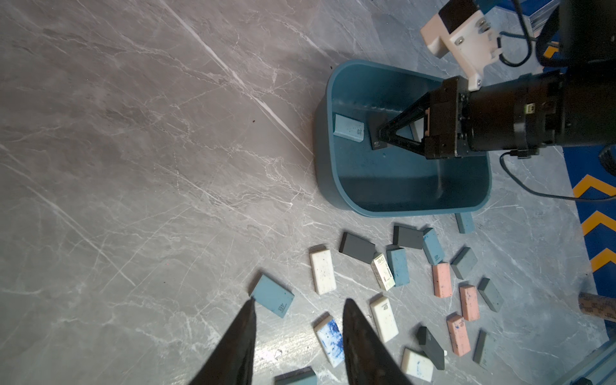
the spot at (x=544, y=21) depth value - 0.556 m
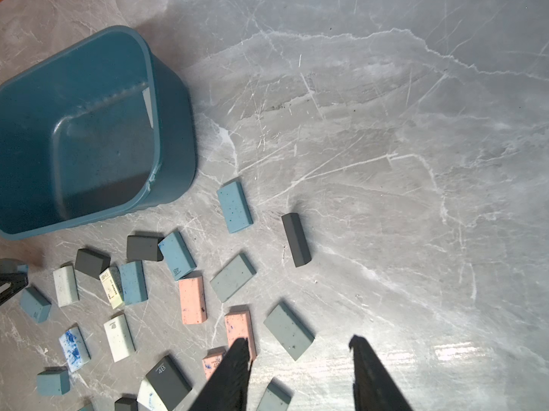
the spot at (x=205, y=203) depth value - 0.290 m
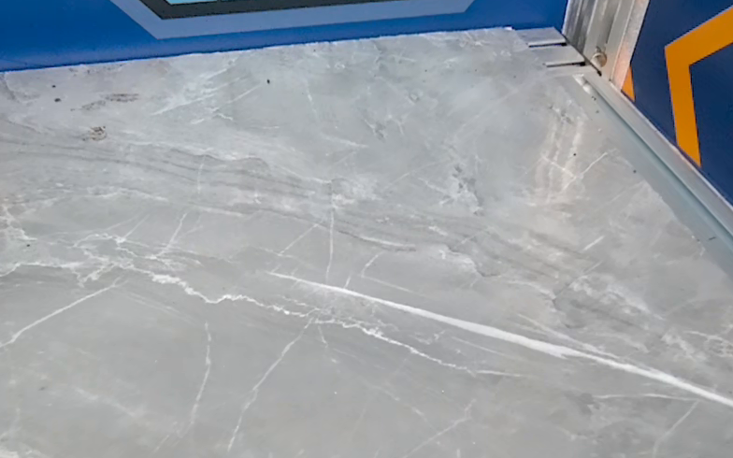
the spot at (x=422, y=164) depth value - 0.332 m
